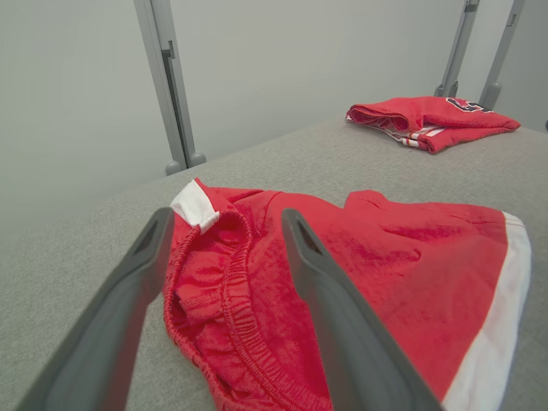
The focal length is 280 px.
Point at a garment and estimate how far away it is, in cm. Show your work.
Position in the image: (430, 123)
Edge pixels: (365, 125), (519, 125)
Apparent size = 519 − 365 = 154 px
Real size ≈ 22.1 cm
Depth = focal length × real size ÷ apparent size = 280 × 22.1 ÷ 154 = 40.2 cm
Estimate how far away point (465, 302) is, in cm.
17.9
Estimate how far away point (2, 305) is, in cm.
24.0
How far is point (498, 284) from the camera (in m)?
0.193
